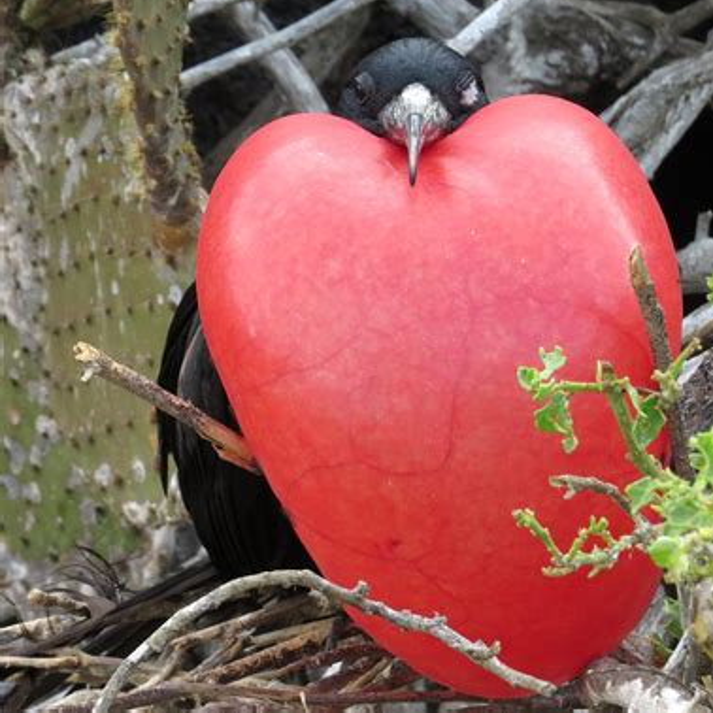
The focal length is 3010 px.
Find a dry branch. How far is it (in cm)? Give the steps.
Pixel: (332, 595)
Opposite edges: (136, 647), (555, 689)
Size in pixels = √((555 − 136)² + (689 − 647)²) = 421 px
Physical size ≈ 16.7 cm
Depth = focal length × physical size / size in pixels = 3010 × 16.7 / 421 = 119.4 cm
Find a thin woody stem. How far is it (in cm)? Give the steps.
Pixel: (166, 404)
Opposite edges: (74, 346), (257, 466)
Size in pixels = √((257 − 74)² + (466 − 346)²) = 219 px
Physical size ≈ 9.8 cm
Depth = focal length × physical size / size in pixels = 3010 × 9.8 / 219 = 134.7 cm
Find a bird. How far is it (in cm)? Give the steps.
Pixel: (187, 366)
Opposite edges: (198, 536), (429, 38)
Size in pixels = √((429 − 198)² + (536 − 38)²) = 549 px
Physical size ≈ 28.1 cm
Depth = focal length × physical size / size in pixels = 3010 × 28.1 / 549 = 154.1 cm
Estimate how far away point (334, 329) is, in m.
1.244
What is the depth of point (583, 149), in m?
1.300
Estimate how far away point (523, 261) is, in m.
1.247
